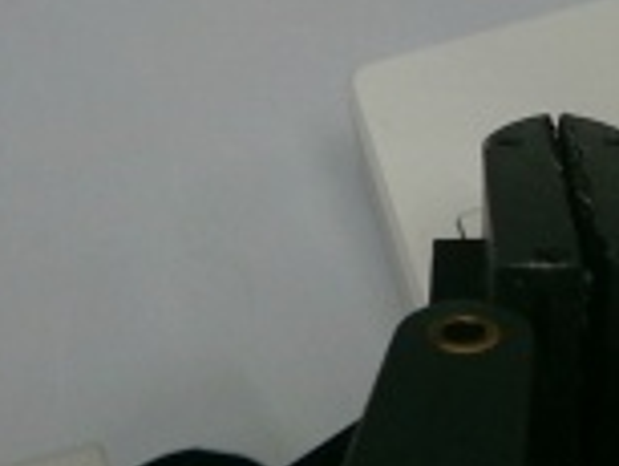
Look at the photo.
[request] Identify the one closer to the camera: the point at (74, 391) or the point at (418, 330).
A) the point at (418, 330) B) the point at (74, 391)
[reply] A
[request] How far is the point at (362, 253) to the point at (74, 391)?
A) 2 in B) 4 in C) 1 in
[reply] A
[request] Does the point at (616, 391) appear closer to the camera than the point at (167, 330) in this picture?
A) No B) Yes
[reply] B
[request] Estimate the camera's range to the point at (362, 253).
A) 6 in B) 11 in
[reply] A
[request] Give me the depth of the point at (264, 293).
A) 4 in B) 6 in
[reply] B
